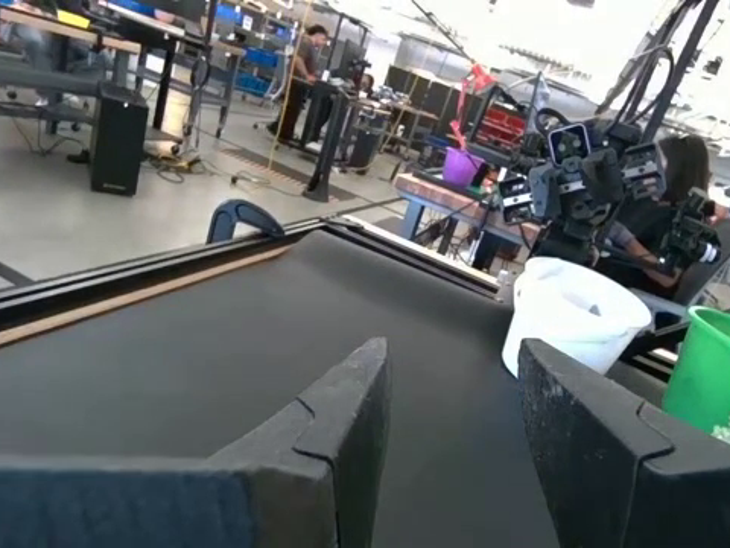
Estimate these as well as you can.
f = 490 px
need distance the surface at (17, 256) to the surface at (306, 300)
Give it in metres.
2.13
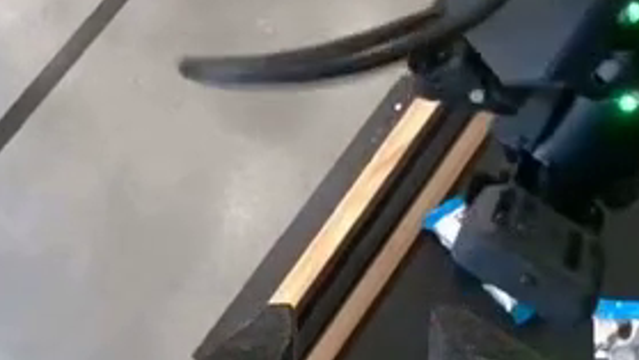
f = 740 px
need distance the surface at (321, 267) to the surface at (136, 264)
Give it in metres.
1.17
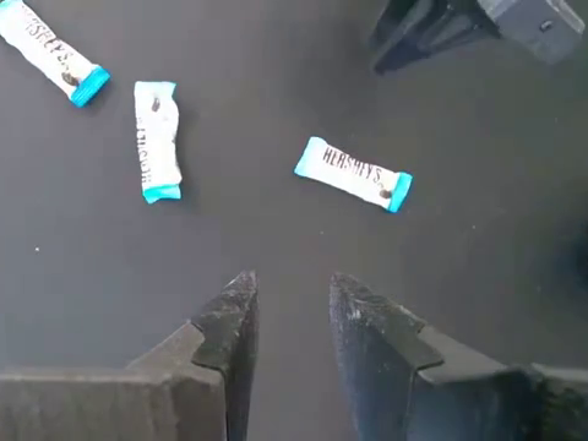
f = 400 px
need distance the surface at (232, 211) to the surface at (565, 237)
Give it in metres.
0.32
